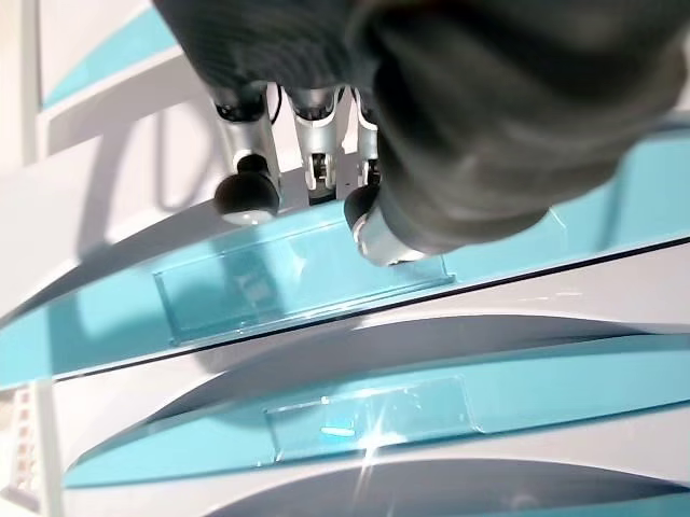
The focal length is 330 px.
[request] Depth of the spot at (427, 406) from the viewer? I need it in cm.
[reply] Around 14.8 cm.
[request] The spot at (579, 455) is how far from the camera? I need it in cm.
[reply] Around 13.9 cm.
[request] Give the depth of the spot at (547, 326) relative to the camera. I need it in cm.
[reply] Around 15.1 cm.
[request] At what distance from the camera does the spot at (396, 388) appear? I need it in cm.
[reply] Around 14.9 cm.
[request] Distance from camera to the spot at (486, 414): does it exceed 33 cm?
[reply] No.
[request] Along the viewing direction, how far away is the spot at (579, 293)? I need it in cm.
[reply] Around 15.0 cm.
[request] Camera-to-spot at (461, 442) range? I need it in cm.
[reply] Around 14.8 cm.
